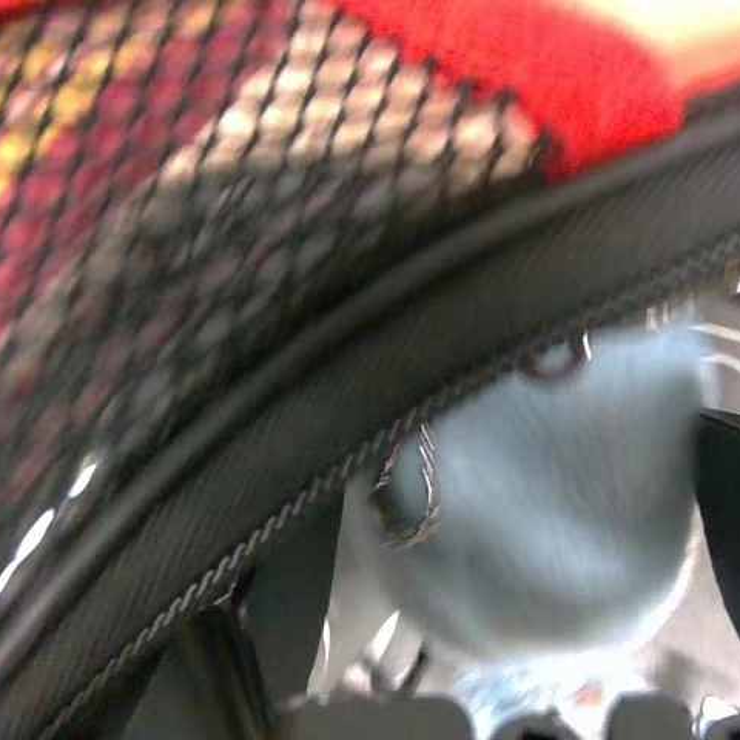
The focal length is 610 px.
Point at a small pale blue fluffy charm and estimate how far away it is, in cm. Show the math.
Pixel: (551, 484)
Edge pixels: (403, 612), (694, 433)
Size in the image = sqrt((694 - 403)^2 + (612 - 433)^2) = 342 px
Physical size ≈ 5.2 cm
Depth = focal length * physical size / size in the image = 610 * 5.2 / 342 = 9.3 cm
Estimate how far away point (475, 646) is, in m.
0.093
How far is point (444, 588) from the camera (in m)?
0.092
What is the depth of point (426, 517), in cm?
9.0
